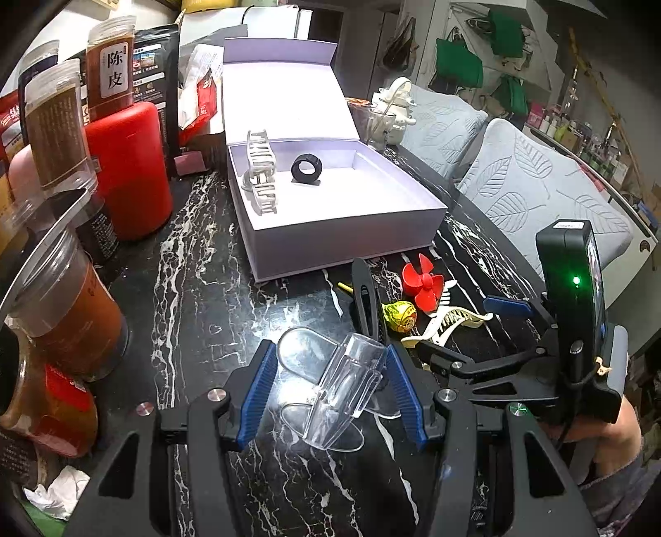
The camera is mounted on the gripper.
> In three-dimensional space, how far apart are the red canister at pixel column 128, row 169 and the surface at column 257, row 271, in inches? Format: JSON
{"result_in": 7.1}
> In three-dimensional space, how far apart are the open white box at pixel column 343, row 231 and the surface at column 120, row 286, in inches? Format: JSON
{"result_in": 9.2}
> In three-dimensional space, how far apart are the surface at column 127, row 267 and the surface at column 390, row 474, in inches? Format: JSON
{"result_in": 12.2}
> In three-dimensional space, how far apart are the surface at column 408, row 421 and the surface at column 213, row 117, in inches? Format: JSON
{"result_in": 17.4}
